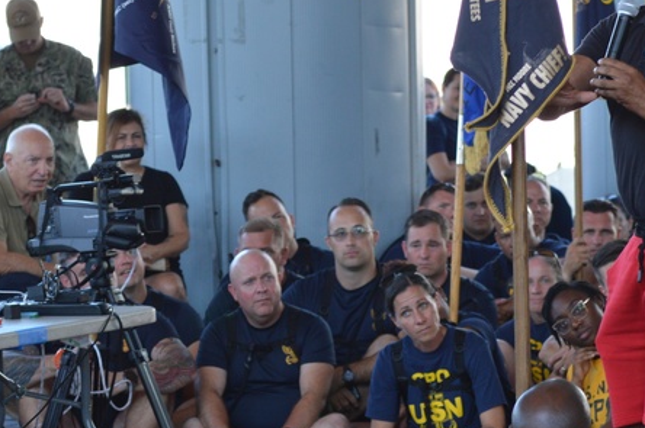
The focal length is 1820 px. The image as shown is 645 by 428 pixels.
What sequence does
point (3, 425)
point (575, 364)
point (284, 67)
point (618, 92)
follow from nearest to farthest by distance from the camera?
point (618, 92) < point (575, 364) < point (3, 425) < point (284, 67)

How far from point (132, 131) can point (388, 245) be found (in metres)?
1.90

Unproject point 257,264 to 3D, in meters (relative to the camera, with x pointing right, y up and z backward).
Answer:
(-0.30, -0.24, -8.47)

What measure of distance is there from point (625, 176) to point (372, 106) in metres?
6.24

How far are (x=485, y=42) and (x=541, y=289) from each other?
202 cm

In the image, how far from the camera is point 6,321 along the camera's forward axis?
23.8ft

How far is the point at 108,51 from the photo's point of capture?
31.4 feet

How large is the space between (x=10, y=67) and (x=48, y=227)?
3.60 m

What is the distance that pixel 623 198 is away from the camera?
4977 millimetres

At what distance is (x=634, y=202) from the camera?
486 centimetres

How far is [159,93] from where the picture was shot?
35.9 feet

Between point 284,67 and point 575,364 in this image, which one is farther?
point 284,67

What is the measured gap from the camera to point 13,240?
29.7 feet

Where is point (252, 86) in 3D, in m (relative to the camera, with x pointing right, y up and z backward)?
(-0.42, 0.76, -10.84)

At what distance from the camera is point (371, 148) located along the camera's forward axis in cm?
1105

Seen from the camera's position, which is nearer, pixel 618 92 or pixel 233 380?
pixel 618 92

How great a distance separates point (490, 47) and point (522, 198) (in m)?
0.82

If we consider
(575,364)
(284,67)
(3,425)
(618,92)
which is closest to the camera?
(618,92)

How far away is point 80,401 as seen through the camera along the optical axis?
763 cm

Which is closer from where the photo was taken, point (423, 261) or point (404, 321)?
point (404, 321)

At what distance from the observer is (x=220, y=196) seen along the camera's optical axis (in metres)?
10.9

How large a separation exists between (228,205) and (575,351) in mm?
3809

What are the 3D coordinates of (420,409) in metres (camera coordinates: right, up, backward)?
(0.42, -0.85, -7.81)
